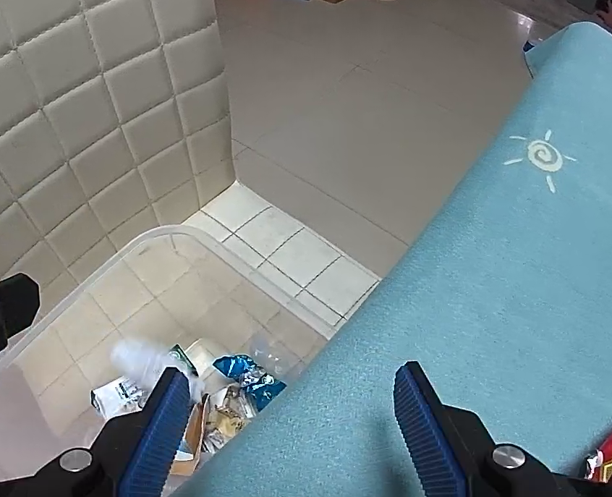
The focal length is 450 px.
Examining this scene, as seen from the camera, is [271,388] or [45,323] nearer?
[45,323]

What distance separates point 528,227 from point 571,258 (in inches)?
1.02

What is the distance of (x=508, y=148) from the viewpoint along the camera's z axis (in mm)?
227

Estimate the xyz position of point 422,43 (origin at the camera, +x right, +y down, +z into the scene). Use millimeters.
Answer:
(494, -860, 1689)

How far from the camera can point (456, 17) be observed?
6.117 ft

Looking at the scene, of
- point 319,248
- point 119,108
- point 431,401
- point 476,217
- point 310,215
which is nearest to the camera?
point 431,401

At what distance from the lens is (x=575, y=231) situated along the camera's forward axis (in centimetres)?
19.2

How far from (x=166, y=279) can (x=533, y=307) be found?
323 mm

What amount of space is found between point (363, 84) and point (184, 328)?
1277 millimetres

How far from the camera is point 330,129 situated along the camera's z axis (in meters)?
1.361

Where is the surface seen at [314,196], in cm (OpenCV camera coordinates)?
(2.3, -14.2, 121.3)

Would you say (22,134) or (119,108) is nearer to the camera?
(22,134)

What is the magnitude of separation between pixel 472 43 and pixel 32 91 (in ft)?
6.187

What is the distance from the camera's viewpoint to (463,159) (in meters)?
1.312

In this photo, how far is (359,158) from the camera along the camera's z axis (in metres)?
1.300

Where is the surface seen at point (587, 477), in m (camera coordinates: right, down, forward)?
(0.093, 0.073, 0.109)

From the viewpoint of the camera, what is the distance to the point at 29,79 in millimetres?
298

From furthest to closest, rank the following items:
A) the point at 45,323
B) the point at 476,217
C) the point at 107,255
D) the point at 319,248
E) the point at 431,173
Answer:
the point at 431,173 → the point at 319,248 → the point at 107,255 → the point at 45,323 → the point at 476,217

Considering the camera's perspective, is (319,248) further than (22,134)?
Yes

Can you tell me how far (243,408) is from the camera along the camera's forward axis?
16.23 inches

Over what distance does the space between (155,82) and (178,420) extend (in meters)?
0.376

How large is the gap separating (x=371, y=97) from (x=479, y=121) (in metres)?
0.388

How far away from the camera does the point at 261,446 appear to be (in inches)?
5.68
